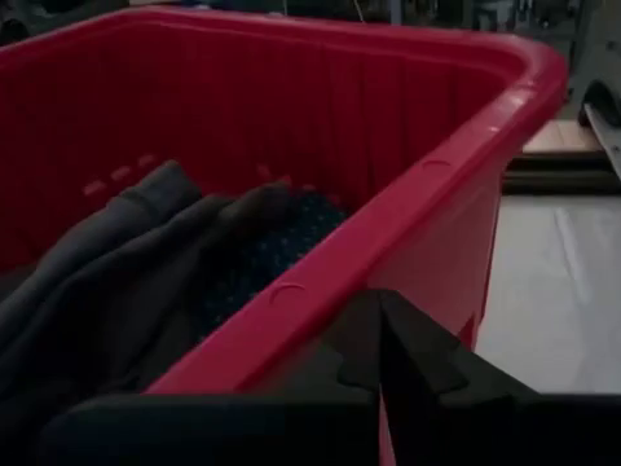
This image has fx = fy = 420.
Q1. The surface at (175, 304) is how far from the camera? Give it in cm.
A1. about 25.6 centimeters

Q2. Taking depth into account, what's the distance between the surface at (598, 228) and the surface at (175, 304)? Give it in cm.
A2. about 39.2 centimeters

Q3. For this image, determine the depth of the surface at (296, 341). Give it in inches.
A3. about 3.7 inches

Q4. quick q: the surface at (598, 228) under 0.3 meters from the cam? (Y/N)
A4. N

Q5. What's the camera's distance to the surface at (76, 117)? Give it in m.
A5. about 0.330 meters

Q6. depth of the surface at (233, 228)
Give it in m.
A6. about 0.271 meters

